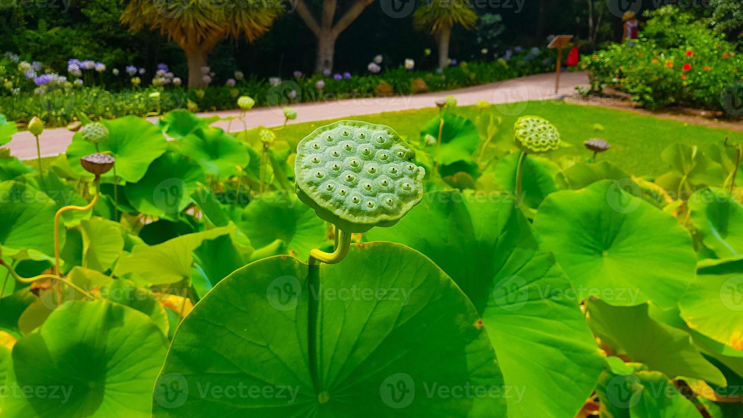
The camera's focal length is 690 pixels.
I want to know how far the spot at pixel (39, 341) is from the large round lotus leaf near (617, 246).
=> 0.868 m
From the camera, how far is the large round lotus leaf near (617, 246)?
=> 1.129 m
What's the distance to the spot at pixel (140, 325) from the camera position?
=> 0.847 m
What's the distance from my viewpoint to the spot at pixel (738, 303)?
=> 1.000 m
